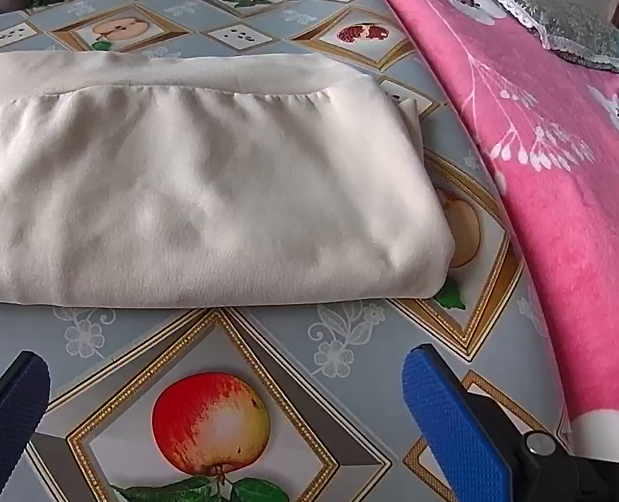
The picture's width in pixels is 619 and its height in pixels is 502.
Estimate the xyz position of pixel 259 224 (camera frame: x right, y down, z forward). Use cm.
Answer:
(-2.7, -1.4, 23.6)

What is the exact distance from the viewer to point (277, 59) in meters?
0.37

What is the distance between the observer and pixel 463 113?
0.43m

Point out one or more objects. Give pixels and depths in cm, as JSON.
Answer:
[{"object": "apple motif", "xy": [212, 424], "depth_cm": 19.5}, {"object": "garment", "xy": [120, 196], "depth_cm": 23.4}]

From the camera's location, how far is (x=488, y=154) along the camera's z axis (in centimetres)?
38.9

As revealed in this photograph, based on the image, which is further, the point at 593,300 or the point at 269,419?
the point at 593,300

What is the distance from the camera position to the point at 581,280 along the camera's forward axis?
0.29 m

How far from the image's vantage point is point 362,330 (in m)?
0.25

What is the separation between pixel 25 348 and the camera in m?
0.19

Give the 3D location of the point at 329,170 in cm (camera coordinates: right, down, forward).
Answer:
(1.4, -5.5, 29.7)

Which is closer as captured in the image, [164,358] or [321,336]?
[164,358]

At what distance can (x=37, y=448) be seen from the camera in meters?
0.16

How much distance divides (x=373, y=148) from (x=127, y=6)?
420 mm

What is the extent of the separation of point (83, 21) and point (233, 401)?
0.50 m

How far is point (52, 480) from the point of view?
155 mm

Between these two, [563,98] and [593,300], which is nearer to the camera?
[593,300]

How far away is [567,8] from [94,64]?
91.6cm

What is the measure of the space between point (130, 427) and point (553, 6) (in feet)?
3.11
